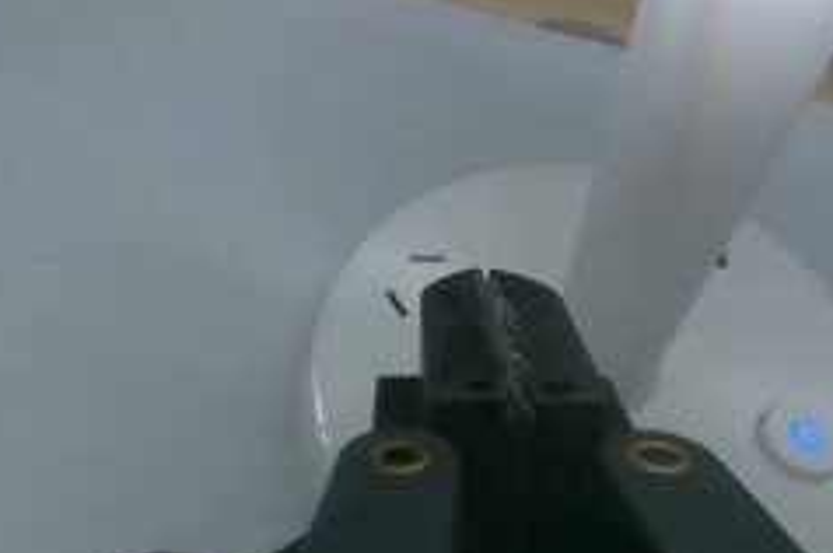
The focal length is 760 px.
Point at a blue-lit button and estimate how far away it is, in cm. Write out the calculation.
Pixel: (803, 439)
Edges: (803, 404), (803, 474)
Size in pixels = 474 - 404 = 70 px
Real size ~ 1.4 cm
Depth = focal length * real size / size in pixels = 760 * 1.4 / 70 = 15.2 cm
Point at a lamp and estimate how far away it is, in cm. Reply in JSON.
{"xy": [733, 351], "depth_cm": 15.6}
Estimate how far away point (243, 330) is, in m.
0.192
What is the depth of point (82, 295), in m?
0.197
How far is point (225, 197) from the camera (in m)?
0.218
